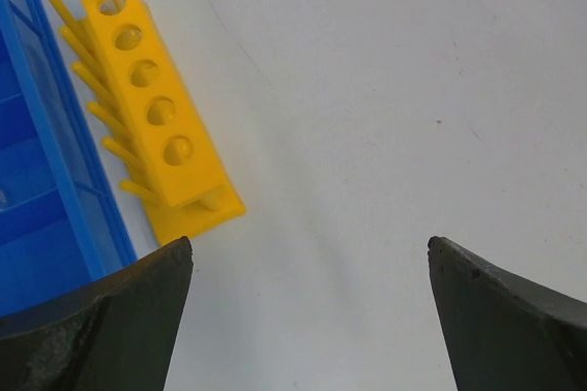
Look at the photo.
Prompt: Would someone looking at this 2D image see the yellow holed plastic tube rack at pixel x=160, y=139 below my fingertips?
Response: No.

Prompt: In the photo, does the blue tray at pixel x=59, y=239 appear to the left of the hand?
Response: Yes

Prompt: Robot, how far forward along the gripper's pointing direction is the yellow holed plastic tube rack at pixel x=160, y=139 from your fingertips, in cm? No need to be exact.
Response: About 12 centimeters.

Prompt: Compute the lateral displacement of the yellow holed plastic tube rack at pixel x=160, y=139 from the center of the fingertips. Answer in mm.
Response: Around 100 millimeters to the left.

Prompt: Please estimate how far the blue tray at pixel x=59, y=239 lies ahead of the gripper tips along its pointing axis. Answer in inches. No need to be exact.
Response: Close to 4 inches.

